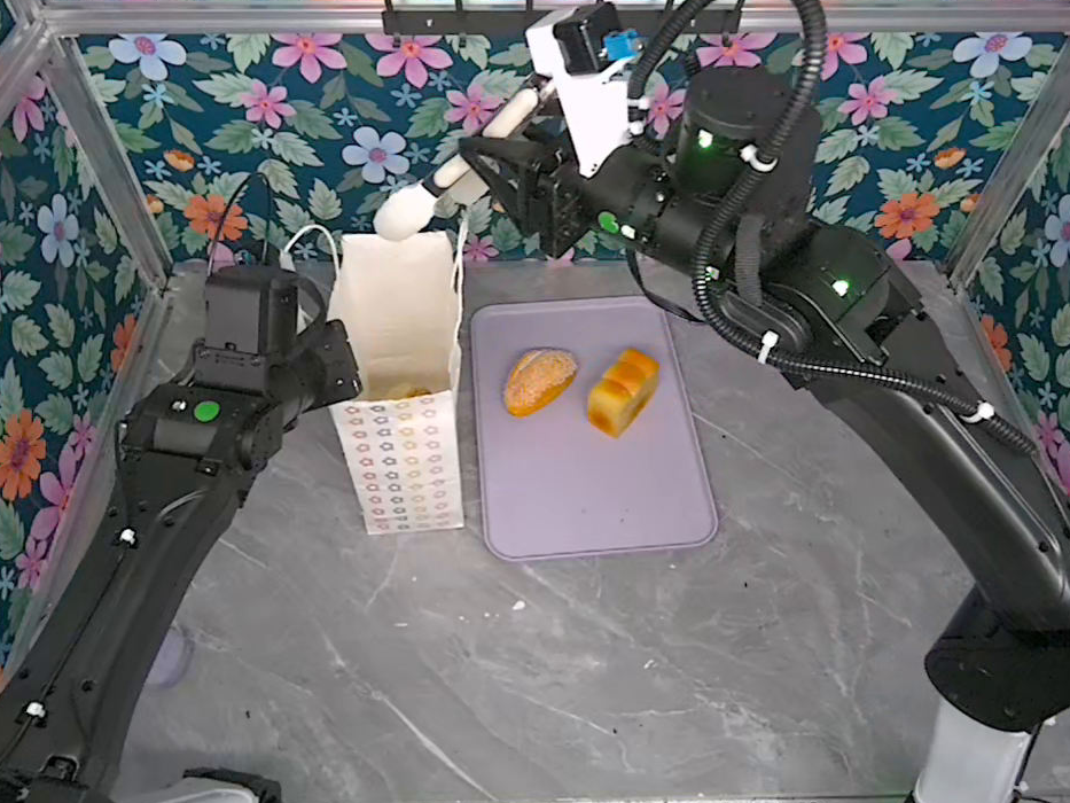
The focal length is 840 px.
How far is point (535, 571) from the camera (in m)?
0.94
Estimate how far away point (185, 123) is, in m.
1.08
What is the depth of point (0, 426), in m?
0.93
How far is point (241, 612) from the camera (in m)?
0.92
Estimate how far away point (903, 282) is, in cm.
46.4
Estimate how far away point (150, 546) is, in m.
0.48
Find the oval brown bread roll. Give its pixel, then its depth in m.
(536, 379), 1.038 m
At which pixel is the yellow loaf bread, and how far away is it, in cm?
(618, 402), 100.1 cm
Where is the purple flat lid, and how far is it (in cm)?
(174, 657), 85.7 cm
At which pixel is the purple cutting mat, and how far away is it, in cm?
(549, 483), 99.8 cm
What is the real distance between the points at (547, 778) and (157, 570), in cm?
50.1
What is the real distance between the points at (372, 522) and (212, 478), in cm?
44.9
